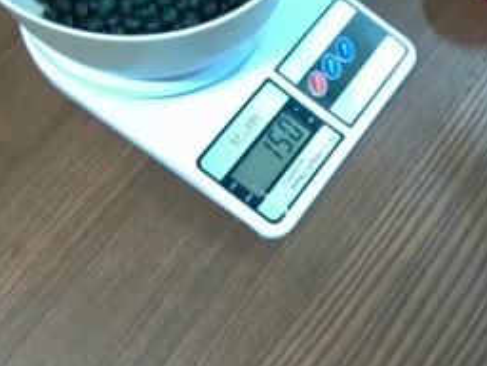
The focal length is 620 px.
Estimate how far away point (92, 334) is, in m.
0.317
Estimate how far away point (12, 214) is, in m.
0.331
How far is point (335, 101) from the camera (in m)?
0.354
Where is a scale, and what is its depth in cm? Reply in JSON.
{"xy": [253, 126], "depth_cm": 34.0}
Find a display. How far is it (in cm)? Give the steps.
Location: (263, 164)
Endpoints: (244, 188), (299, 120)
Size in pixels = sqrt((299 - 244)**2 + (188 - 120)**2) = 87 px
Physical size ~ 5.0 cm
Distance from the camera = focal length * physical size / size in pixels = 620 * 5.0 / 87 = 35.6 cm
